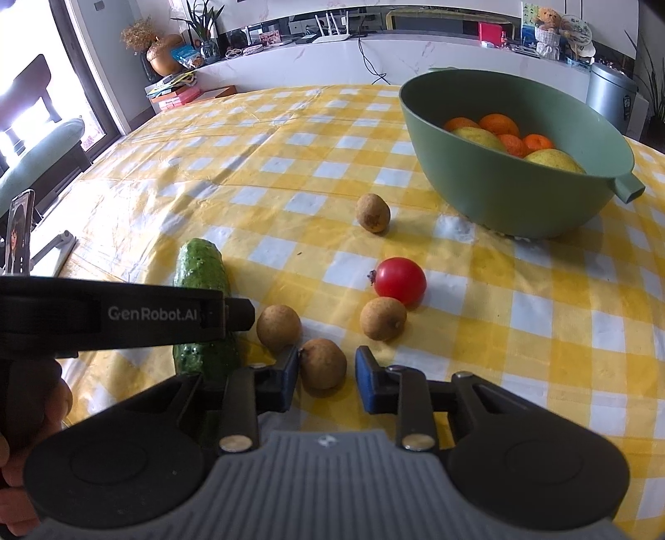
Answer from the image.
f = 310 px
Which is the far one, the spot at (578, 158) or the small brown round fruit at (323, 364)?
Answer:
the spot at (578, 158)
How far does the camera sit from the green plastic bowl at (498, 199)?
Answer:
about 16.6 cm
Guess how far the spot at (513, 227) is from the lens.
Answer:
about 18.2 cm
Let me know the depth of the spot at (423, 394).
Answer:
about 7.9 cm
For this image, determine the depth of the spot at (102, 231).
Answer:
about 31.7 cm
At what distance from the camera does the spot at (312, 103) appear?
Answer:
about 42.3 cm
